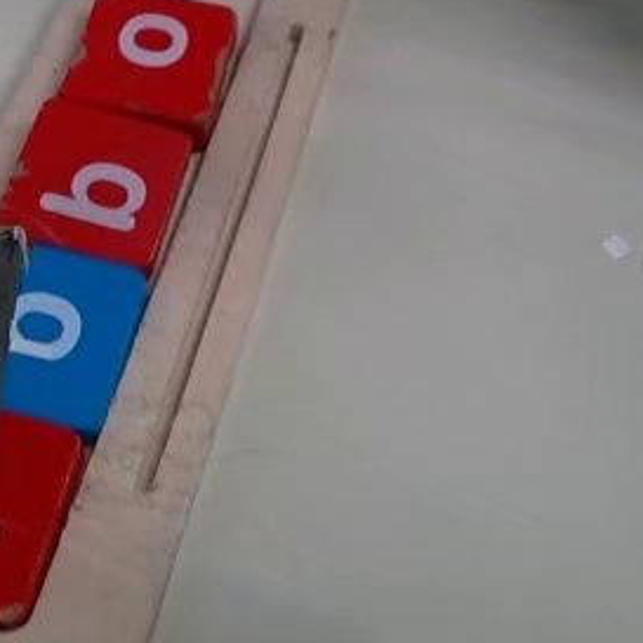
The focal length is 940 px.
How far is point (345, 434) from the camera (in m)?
0.157
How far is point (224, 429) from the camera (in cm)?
15.6
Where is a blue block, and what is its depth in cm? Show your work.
Location: (78, 314)
Endpoints: (46, 417), (94, 257)
Apparent size = √((94 − 46)² + (417 − 257)²) = 167 px
Physical size ≈ 2.9 cm
Depth = focal length × physical size / apparent size = 940 × 2.9 / 167 = 16.3 cm
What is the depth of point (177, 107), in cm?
18.1
